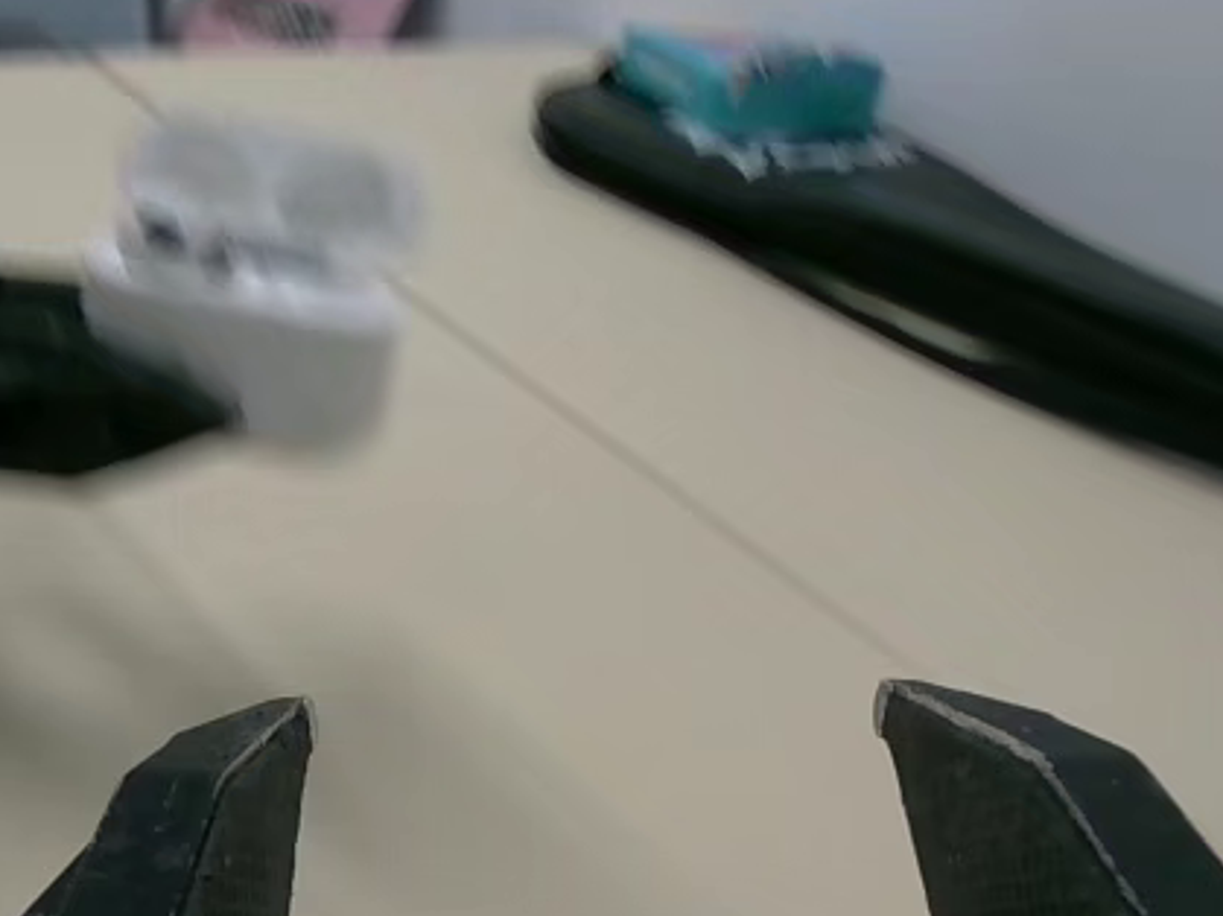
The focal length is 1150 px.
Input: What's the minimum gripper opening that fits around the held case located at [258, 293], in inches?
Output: roughly 2.0 in
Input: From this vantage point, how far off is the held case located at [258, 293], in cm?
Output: roughly 17.0 cm
